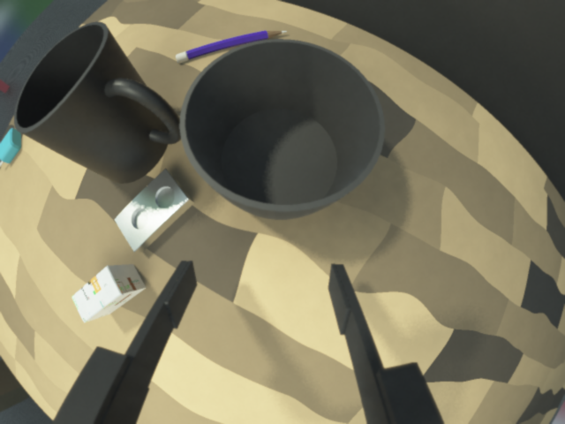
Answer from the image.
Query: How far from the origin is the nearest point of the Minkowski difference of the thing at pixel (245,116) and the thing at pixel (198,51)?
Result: about 4in
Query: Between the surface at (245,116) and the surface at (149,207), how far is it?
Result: about 4in
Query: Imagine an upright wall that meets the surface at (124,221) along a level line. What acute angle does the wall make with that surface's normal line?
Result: about 0°
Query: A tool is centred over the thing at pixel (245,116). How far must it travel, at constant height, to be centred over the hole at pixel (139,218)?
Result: about 5in
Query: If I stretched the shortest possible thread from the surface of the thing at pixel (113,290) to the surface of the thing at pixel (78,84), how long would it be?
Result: about 3in
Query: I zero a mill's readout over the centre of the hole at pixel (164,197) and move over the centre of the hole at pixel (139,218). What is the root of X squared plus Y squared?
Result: about 1in
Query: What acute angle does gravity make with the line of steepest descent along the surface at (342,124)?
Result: about 6°
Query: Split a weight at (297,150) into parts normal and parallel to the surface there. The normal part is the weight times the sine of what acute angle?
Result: about 90°
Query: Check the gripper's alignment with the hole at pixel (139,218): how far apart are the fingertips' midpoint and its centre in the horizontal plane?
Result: about 4in
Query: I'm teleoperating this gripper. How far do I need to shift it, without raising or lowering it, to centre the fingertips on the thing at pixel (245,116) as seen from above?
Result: about 3in
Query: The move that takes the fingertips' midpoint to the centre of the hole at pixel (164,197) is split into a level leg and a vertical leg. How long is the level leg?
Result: about 4in
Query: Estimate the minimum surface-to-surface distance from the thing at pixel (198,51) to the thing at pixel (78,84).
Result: about 2in
